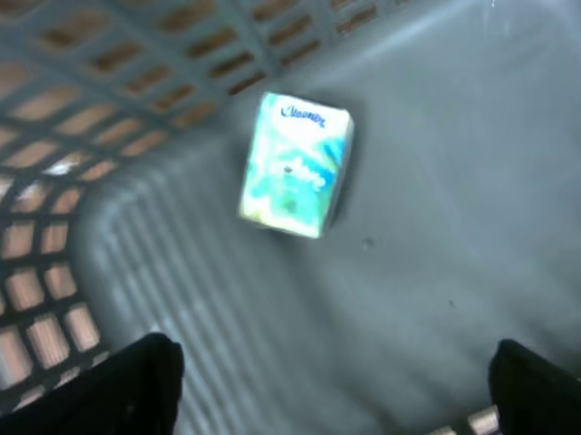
Aligning the fingers with the teal packet at pixel 303,132, as seen in the wrist camera, takes a vertical move of 19 mm up.
The lateral correction needed for the teal packet at pixel 303,132 is to the left.
The axial distance from the jaws to the teal packet at pixel 303,132 is 147 mm.
